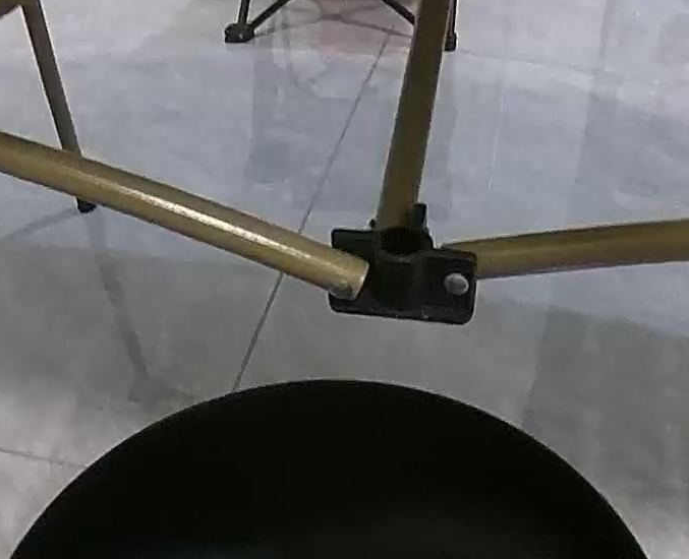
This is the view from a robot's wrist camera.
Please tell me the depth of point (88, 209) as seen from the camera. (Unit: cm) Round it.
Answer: 82 cm
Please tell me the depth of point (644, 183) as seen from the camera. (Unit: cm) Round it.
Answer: 86 cm
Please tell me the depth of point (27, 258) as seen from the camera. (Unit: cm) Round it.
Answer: 77 cm
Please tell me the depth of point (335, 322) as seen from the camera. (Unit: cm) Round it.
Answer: 68 cm
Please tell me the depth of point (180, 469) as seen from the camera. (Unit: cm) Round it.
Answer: 26 cm
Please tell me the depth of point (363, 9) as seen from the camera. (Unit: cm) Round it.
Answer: 124 cm
